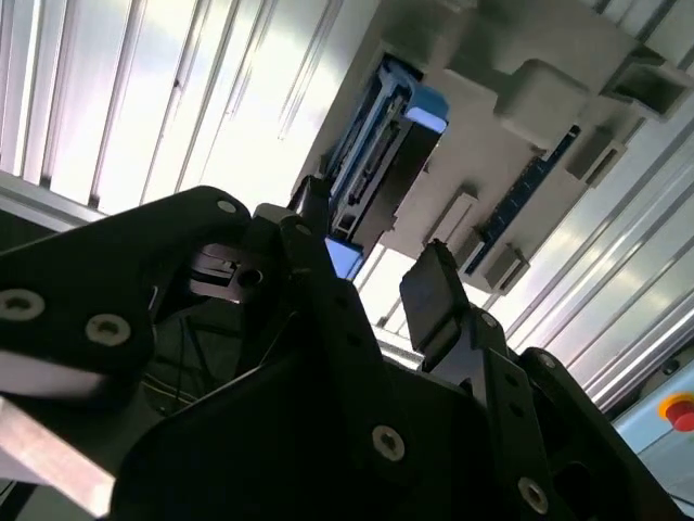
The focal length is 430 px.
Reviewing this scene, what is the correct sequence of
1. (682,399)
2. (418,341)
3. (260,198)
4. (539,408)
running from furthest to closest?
(682,399) → (260,198) → (418,341) → (539,408)

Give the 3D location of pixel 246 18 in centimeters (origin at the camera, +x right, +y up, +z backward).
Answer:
(-6.8, 16.5, -29.5)

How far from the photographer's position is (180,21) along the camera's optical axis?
296 millimetres

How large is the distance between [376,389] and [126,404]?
0.128 ft

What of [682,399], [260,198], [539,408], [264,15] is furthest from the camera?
[682,399]

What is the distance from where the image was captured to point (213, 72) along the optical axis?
312 mm

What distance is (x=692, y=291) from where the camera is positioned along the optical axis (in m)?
0.40

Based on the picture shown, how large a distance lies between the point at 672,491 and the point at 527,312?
317 mm

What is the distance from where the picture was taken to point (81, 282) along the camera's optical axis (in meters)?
0.07

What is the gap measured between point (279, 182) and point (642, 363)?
0.41 m

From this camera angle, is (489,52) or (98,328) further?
(489,52)

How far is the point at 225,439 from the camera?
0.203 ft

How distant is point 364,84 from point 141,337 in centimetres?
28.0

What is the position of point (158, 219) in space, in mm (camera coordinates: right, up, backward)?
(-39, 8, -89)

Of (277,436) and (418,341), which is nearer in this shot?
(277,436)

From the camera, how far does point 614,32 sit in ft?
0.95

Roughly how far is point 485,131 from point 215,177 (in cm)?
21.6

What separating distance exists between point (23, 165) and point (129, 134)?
0.321 feet

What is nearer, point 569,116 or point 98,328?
point 98,328

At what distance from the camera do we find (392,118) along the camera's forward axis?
17.8 cm

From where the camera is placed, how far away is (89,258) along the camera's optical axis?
0.238 feet

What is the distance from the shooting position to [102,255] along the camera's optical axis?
74 mm

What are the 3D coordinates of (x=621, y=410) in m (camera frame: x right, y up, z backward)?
(0.304, -0.167, -0.466)
